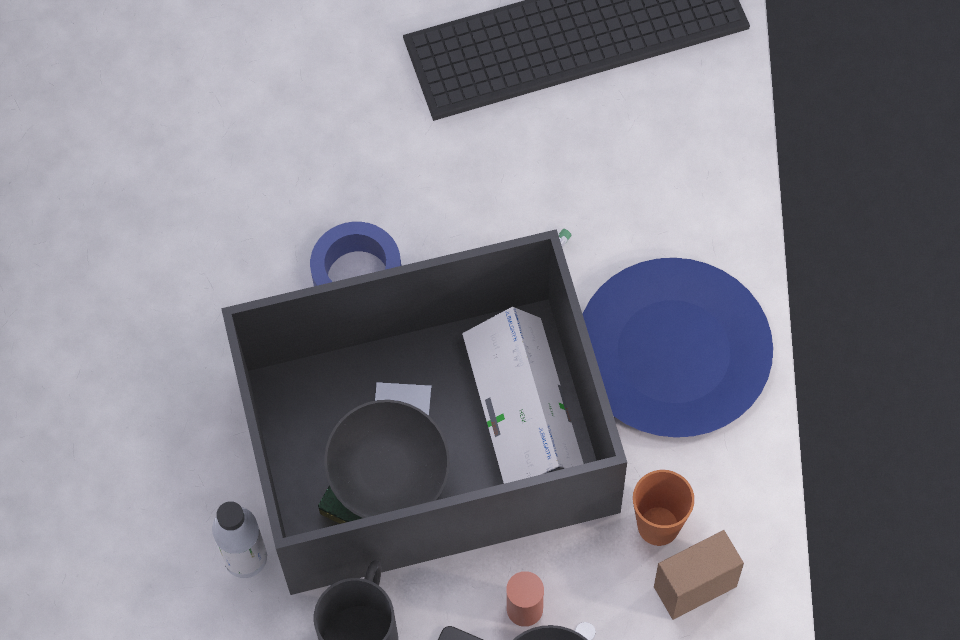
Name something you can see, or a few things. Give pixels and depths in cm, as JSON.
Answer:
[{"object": "box", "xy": [698, 574], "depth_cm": 242.8}, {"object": "cup", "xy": [662, 505], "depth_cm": 254.8}]

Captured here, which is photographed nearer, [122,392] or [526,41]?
[122,392]

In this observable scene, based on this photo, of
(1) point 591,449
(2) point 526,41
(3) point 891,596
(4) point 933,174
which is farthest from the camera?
(4) point 933,174

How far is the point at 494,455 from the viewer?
8.481 ft

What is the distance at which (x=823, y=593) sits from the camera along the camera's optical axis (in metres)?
3.14

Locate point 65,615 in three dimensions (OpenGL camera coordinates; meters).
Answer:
(-0.482, -0.344, -2.514)

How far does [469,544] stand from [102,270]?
1.935 ft

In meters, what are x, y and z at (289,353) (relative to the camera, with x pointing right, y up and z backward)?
(-0.231, -0.041, -2.620)

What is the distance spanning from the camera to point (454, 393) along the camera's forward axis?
261.9cm

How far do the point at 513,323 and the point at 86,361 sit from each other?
1.744 feet

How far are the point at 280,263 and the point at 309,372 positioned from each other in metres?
0.15

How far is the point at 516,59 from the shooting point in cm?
280.0

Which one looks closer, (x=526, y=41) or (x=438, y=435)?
(x=438, y=435)

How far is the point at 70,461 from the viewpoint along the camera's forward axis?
2593 millimetres

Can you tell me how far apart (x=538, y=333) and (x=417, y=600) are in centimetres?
34.9

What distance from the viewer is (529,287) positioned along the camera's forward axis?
2.62 meters

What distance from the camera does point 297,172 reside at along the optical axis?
2752 mm

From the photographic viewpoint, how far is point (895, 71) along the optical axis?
3.50m
